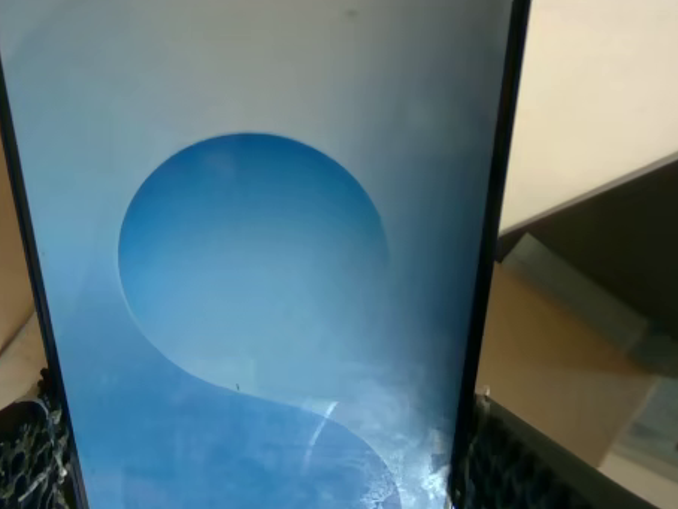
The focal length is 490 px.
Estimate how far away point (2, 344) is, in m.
0.44
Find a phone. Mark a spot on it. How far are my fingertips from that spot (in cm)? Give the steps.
Where the fingertips would meet: at (263, 418), depth ≈ 9.5 cm
Phone: at (256, 124), depth ≈ 7.4 cm
Ahead = object depth - fingertip depth = 7.4 - 9.5 = -2.1 cm
Right of the fingertips ≈ -0.1 cm
Down from the fingertips ≈ -5.2 cm
Distance = √(ahead² + right² + down²) = √((-2.1)² + (-0.1)² + (-5.2)²) = 5.6 cm
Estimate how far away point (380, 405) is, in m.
0.09
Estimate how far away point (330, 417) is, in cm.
8.9
